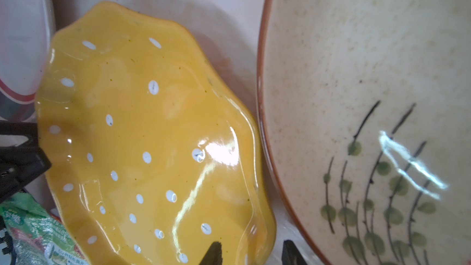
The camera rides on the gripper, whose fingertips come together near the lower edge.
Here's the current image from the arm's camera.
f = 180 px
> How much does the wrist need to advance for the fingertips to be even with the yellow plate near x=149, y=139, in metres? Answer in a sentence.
Along where the gripper points, the separation between its tips and the yellow plate near x=149, y=139 is 0.050 m.
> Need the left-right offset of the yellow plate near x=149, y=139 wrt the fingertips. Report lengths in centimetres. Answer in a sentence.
The off-center distance of the yellow plate near x=149, y=139 from the gripper centerline is 6.9 cm left.
